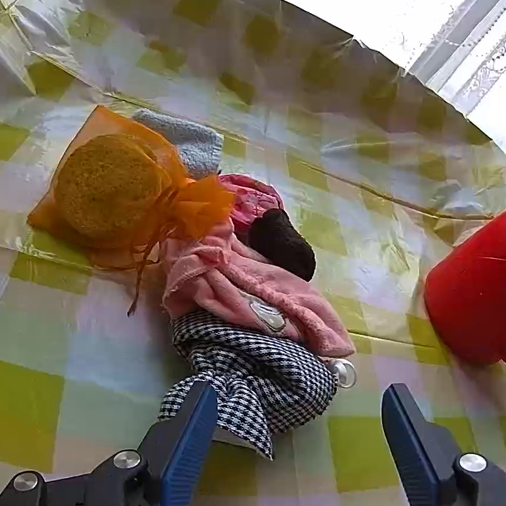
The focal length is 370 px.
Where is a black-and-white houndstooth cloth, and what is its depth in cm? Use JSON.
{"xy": [257, 378], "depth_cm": 18.3}
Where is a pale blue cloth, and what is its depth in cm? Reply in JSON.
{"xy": [185, 137], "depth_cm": 27.5}
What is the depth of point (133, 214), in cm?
22.6
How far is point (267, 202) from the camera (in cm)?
31.7
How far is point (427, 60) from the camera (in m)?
0.626
